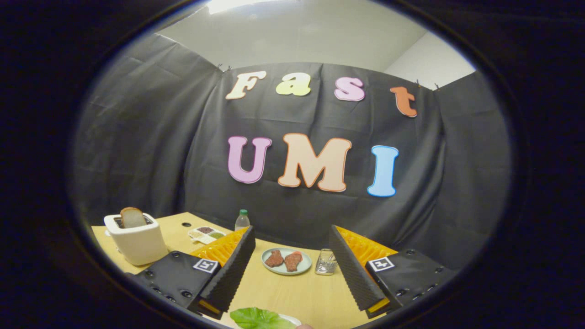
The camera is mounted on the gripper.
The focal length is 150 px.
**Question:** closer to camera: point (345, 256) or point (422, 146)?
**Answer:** point (345, 256)

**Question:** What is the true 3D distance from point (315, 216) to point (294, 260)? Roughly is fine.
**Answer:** about 263 mm

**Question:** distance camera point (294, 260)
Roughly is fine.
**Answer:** about 441 mm

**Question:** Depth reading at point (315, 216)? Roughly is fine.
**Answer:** about 652 mm

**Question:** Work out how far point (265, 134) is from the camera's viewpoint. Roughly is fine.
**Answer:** about 718 mm

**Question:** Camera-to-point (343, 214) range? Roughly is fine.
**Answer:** about 633 mm

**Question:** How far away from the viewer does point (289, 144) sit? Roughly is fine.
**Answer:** about 690 mm

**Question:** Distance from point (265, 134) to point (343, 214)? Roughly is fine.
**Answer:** about 580 mm

